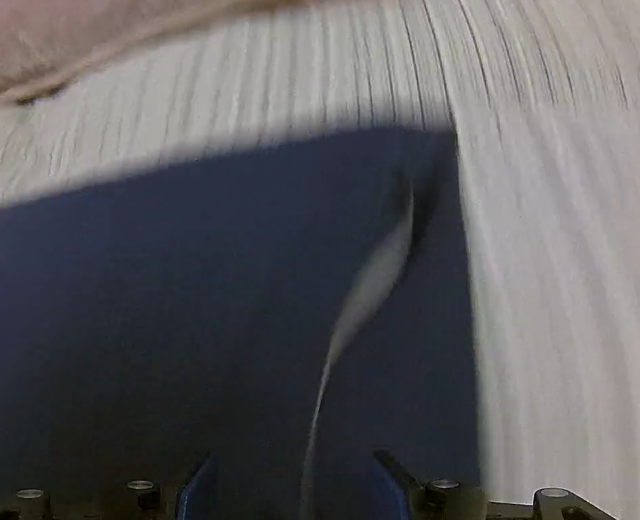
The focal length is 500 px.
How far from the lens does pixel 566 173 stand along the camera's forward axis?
287 mm

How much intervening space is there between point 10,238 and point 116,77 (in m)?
0.213

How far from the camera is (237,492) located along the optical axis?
0.218m

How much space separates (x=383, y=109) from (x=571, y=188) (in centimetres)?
14.2

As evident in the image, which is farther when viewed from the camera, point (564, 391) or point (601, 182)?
point (601, 182)

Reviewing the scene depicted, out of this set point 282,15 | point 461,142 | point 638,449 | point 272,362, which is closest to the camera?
point 638,449

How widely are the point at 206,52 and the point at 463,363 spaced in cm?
38.6

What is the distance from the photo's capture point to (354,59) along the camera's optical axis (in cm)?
39.7

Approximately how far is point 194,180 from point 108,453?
19.4cm

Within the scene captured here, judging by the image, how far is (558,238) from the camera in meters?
0.262

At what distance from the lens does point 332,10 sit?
450 mm

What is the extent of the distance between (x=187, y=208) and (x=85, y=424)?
0.513ft

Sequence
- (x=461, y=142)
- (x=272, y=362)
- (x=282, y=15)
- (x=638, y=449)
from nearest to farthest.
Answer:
1. (x=638, y=449)
2. (x=272, y=362)
3. (x=461, y=142)
4. (x=282, y=15)

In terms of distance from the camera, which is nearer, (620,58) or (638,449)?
(638,449)

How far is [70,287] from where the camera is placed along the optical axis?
1.054ft

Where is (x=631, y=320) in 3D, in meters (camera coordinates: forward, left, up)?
(0.225, -0.161, -0.024)

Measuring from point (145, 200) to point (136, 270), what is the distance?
6.4 cm

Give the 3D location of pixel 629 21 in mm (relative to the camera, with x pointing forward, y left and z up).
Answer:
(356, -278, 226)

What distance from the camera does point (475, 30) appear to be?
385 millimetres

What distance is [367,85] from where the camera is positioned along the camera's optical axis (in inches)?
14.71

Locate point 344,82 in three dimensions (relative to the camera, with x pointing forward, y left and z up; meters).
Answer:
(0.382, -0.021, 0.140)

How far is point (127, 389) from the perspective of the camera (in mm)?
265

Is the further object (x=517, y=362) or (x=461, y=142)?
(x=461, y=142)
